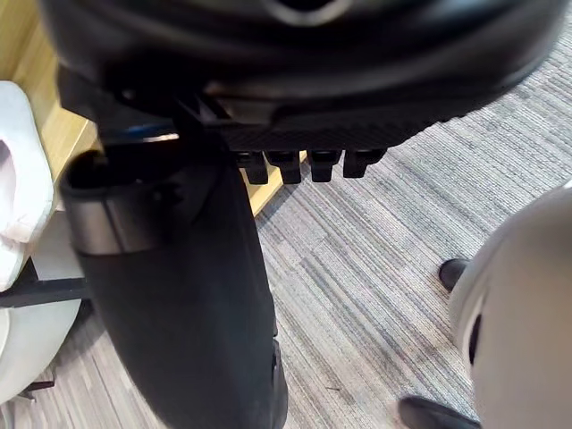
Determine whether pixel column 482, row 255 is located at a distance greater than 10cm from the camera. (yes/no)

Yes

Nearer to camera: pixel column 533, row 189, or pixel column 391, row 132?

Pixel column 391, row 132

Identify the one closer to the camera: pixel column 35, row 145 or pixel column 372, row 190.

Pixel column 35, row 145

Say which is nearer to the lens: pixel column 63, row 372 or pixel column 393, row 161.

Pixel column 393, row 161

